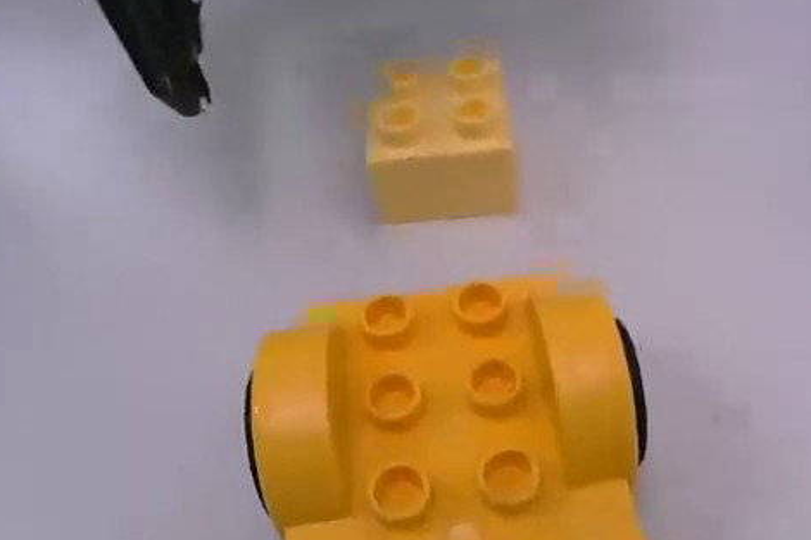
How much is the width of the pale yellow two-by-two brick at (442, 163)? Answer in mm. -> 32
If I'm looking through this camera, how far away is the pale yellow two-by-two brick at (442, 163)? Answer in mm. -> 146
